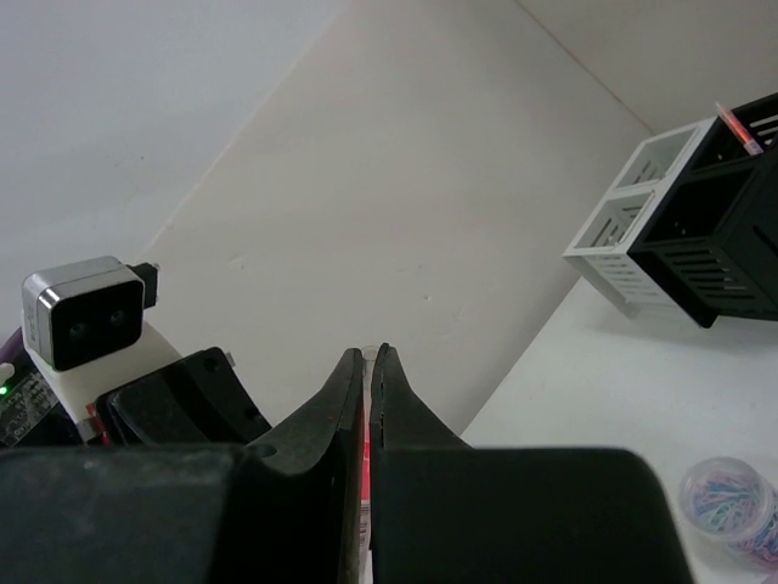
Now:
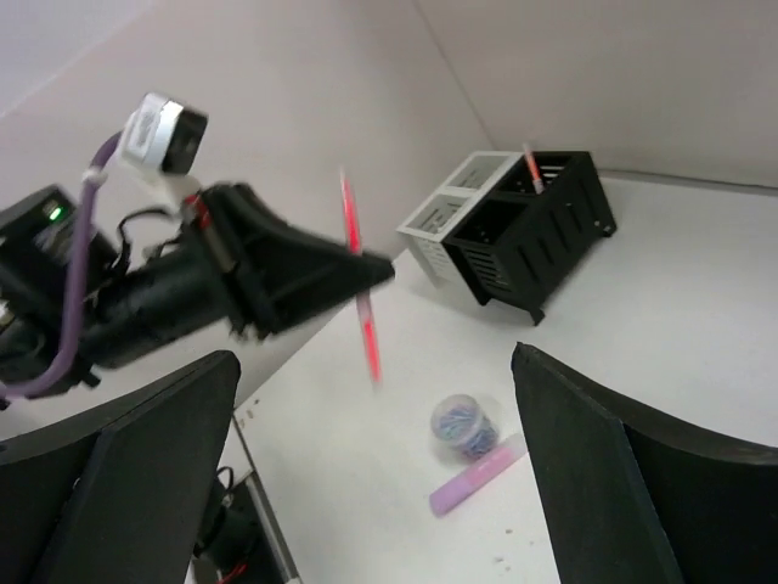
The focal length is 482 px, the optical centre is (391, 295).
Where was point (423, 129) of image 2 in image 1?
[568, 143]
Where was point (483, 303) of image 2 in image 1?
[706, 325]
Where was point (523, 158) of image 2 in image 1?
[719, 121]
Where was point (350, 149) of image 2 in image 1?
[488, 185]
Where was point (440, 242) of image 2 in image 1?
[626, 254]
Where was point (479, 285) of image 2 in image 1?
[697, 299]
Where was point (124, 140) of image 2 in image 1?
moved
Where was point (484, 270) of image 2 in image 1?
[701, 277]
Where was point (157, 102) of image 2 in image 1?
moved
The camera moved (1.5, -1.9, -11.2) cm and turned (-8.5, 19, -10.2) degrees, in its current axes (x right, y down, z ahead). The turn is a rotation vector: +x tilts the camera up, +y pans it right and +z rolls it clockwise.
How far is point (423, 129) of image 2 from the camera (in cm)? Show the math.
Match in image 1: (568, 143)
Lens distortion: small
With the camera's turn undone = (568, 143) rotated by (8.5, -19, 10.2) degrees = (435, 94)
Disparity in y = 94 − 129 = -35 px
Pixels from centre = 94 − 295 = -201 px
Depth = (focal length × move down − pixels from centre × move ahead) / disparity = (482 × (-1.9) − (-201) × (-11.2)) / (-35) = (-915.8 − 2251.2) / (-35) = -3167 / (-35) = 90.5 cm
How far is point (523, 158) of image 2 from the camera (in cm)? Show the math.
Match in image 1: (719, 121)
Lens distortion: small
With the camera's turn undone = (719, 121) rotated by (8.5, -19, 10.2) degrees = (561, 113)
Disparity in y = 113 − 158 = -45 px
Pixels from centre = 113 − 295 = -182 px
Depth = (focal length × move down − pixels from centre × move ahead) / disparity = (482 × (-1.9) − (-182) × (-11.2)) / (-45) = (-915.8 − 2038.4) / (-45) = -2954.2 / (-45) = 65.6 cm
